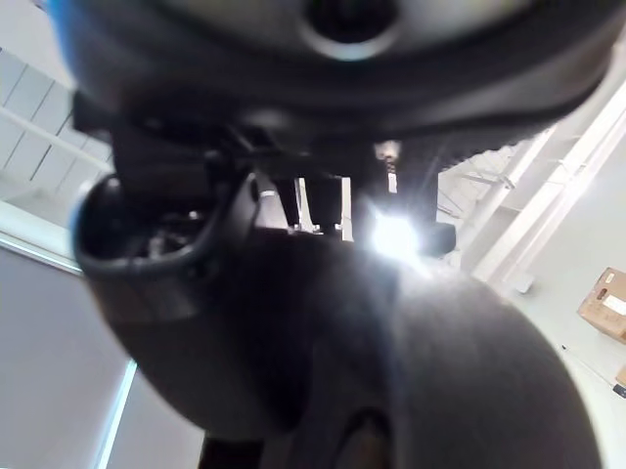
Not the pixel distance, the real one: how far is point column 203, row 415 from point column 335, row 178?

0.071 meters

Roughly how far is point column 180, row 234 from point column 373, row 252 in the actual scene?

0.040 meters

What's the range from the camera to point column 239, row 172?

0.060 meters

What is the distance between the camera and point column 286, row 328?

0.064 meters

